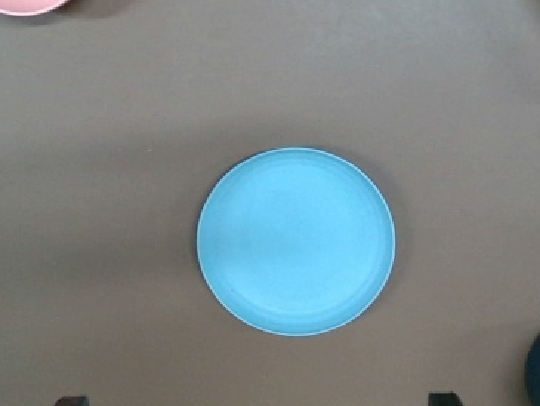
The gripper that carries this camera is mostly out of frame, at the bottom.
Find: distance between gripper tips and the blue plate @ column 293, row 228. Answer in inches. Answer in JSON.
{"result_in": 17.4}
